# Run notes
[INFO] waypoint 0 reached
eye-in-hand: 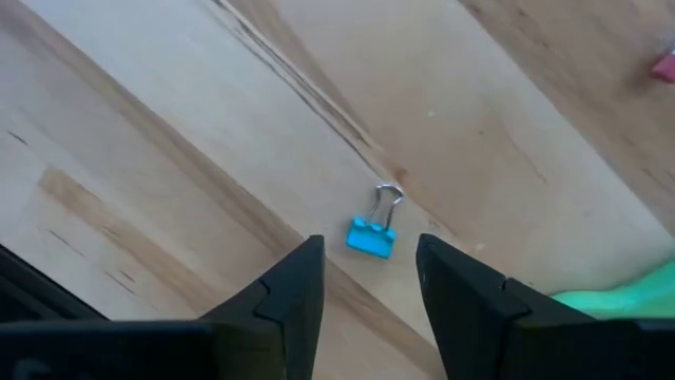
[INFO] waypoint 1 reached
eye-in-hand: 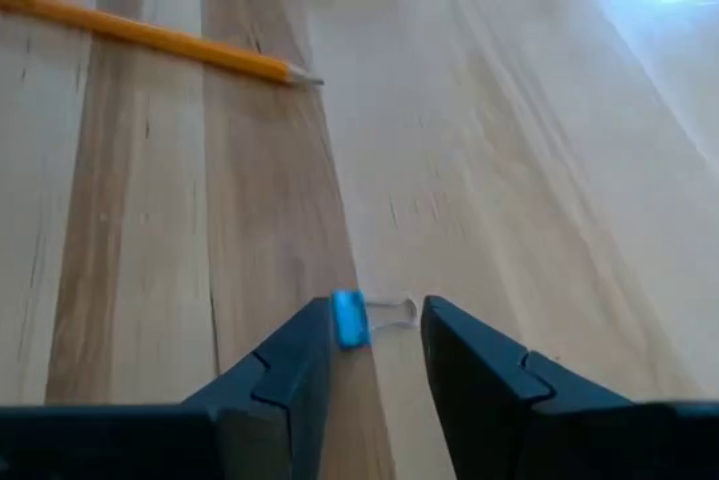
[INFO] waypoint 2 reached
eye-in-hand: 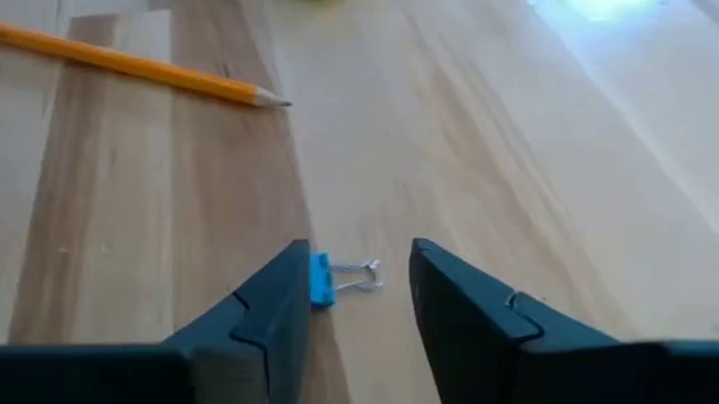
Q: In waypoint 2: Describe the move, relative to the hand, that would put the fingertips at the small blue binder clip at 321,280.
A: left by 1.2 centimetres, down by 1.4 centimetres and forward by 1.0 centimetres
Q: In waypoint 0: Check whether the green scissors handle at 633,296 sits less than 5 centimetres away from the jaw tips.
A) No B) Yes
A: A
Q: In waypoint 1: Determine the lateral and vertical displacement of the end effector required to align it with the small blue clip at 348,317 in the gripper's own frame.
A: left by 0.9 centimetres and down by 0.8 centimetres
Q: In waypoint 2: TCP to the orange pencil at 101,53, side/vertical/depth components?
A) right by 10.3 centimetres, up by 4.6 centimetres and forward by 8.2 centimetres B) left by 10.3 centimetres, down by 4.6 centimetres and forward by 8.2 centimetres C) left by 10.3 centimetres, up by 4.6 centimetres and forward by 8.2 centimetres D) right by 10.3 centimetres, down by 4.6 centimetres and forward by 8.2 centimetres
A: C
